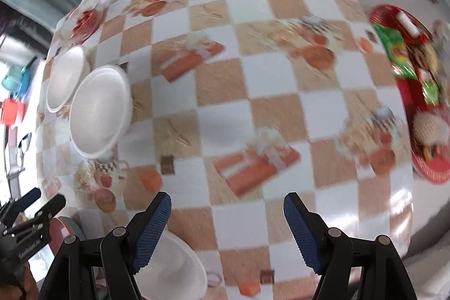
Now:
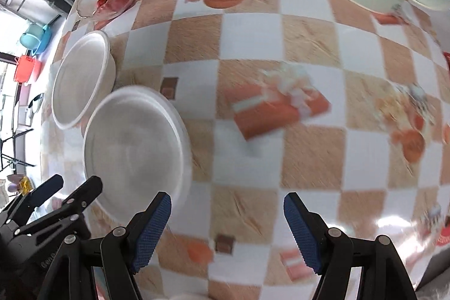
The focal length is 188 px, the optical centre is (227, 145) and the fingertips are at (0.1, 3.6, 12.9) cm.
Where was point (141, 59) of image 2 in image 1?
[106, 59]
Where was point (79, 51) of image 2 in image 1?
[64, 62]
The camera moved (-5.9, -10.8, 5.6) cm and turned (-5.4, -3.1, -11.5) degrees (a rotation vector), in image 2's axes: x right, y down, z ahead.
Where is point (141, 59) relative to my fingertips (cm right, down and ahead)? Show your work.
Same point in image 1: (106, 59)
Lens distortion: too large to triangulate
Depth ≈ 18.0 cm
Right of the camera ≈ -9.7 cm
Down from the camera ≈ -9.7 cm
Offset = (right, down, depth) − fingertips = (-9.7, -9.7, 18.0) − (0.1, 3.6, 12.9) = (-9.8, -13.3, 5.1) cm
Would the fingertips close on that exact spot? no
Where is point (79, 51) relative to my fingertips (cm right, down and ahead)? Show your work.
Same point in image 1: (64, 62)
Lens distortion: too large to triangulate
Depth ≈ 17.2 cm
Right of the camera ≈ -20.4 cm
Down from the camera ≈ -13.0 cm
Offset = (right, down, depth) − fingertips = (-20.4, -13.0, 17.2) − (0.1, 3.6, 12.9) = (-20.5, -16.6, 4.3) cm
Would the fingertips close on that exact spot? no
